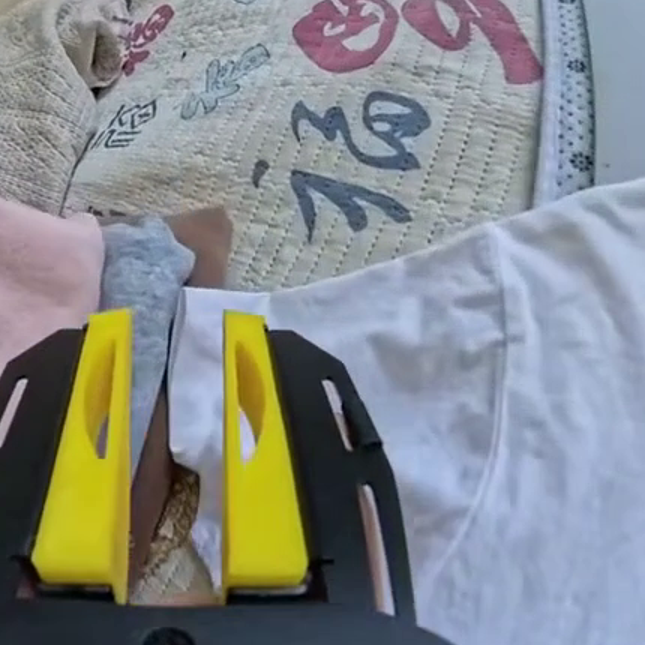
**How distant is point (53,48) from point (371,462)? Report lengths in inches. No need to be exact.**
22 inches

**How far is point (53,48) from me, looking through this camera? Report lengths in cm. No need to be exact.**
38 centimeters

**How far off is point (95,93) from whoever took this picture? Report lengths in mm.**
461 millimeters

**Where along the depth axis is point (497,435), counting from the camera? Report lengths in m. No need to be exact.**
0.18 meters

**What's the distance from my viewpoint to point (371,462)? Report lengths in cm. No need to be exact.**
8 centimeters

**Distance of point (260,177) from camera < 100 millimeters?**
no

